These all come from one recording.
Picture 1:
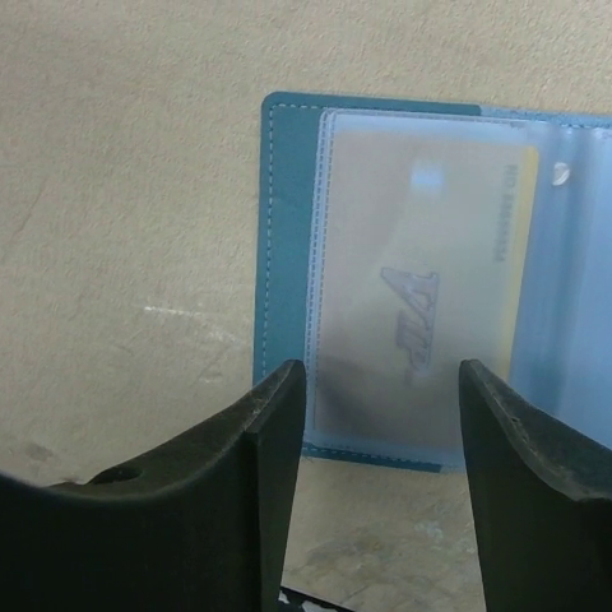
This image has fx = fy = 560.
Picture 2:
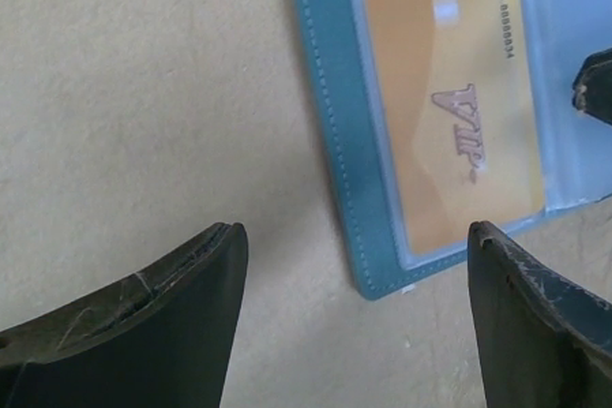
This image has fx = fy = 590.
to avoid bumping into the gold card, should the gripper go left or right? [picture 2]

left

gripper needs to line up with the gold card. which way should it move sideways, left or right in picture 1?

right

